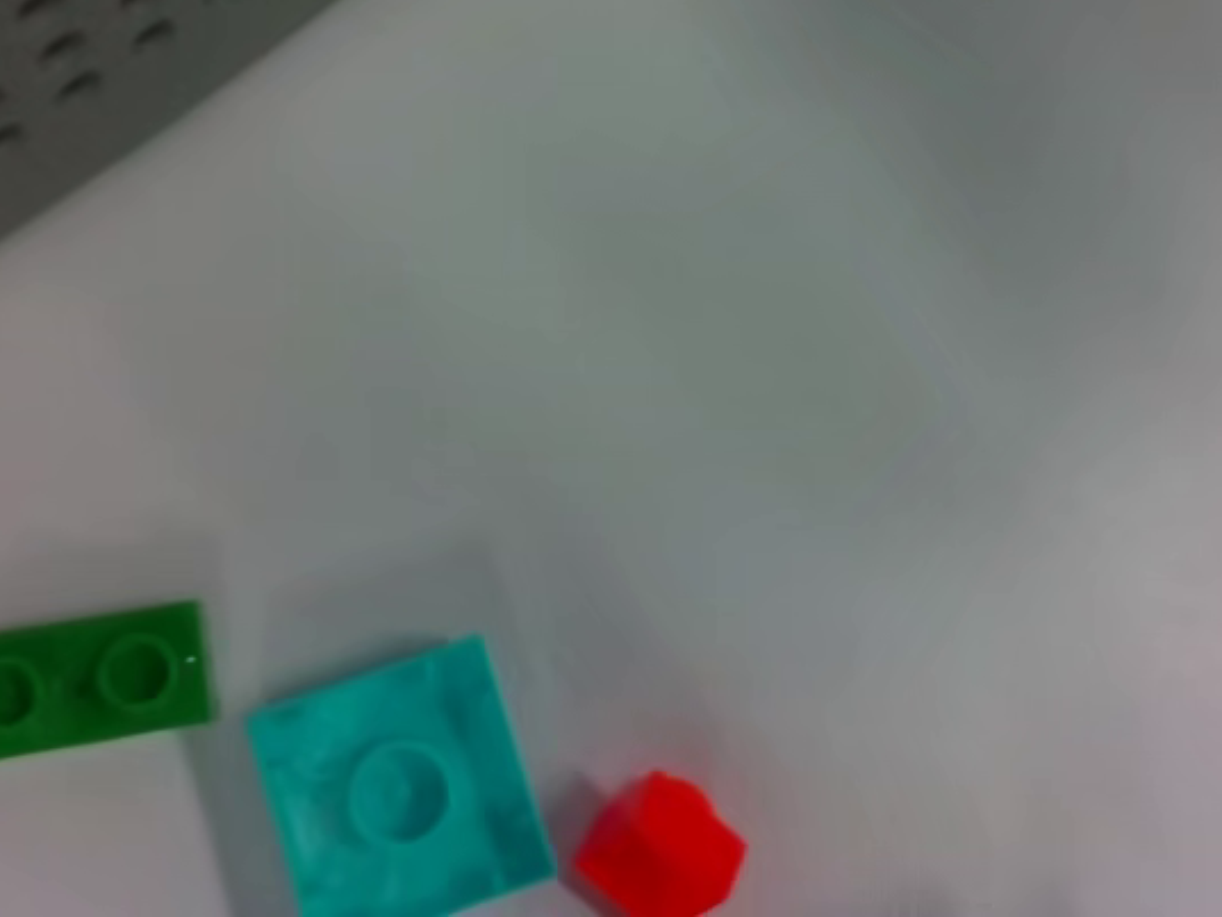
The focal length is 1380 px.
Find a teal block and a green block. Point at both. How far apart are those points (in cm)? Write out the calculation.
Teal block: pixel (401, 783), depth ≈ 17.7 cm
Green block: pixel (76, 681), depth ≈ 17.3 cm
Gap across the image ≈ 4.2 cm
Depth gap = 17.7 - 17.3 = 0.4 cm
Distance = sqrt(gap across the image^2 + depth gap^2) = sqrt(4.2^2 + 0.4^2) = 4.2 cm
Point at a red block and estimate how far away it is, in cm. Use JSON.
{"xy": [661, 845], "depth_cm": 17.5}
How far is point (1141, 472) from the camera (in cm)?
20.6
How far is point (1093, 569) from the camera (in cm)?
20.2
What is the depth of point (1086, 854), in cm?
19.5
